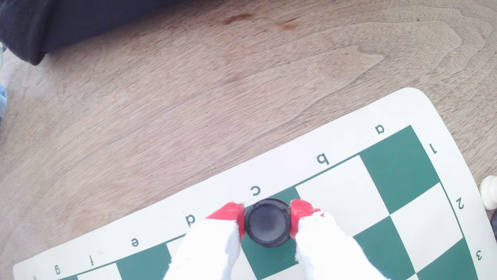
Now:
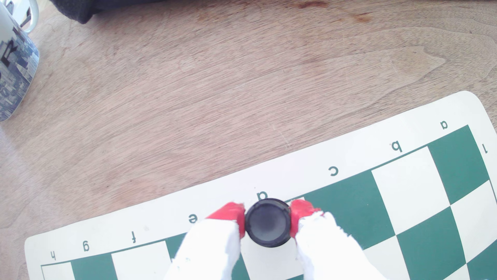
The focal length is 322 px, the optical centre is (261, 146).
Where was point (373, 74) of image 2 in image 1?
[297, 85]
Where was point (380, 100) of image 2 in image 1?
[305, 111]
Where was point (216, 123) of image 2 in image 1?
[147, 153]
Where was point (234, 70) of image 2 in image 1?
[161, 98]
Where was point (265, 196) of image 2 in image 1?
[193, 218]
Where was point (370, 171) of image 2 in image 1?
[294, 187]
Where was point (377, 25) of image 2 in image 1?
[305, 29]
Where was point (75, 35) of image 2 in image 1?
[33, 74]
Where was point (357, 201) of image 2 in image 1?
hidden
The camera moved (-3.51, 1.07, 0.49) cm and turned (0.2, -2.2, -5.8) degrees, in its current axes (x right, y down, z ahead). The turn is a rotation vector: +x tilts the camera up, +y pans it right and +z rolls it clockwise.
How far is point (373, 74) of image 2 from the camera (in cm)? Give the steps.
Match in image 1: (297, 85)
Lens distortion: too large to triangulate
Estimated depth ≈ 17.5 cm
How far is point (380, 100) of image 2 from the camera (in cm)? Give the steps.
Match in image 1: (305, 111)
Lens distortion: too large to triangulate
Estimated depth ≈ 16.8 cm
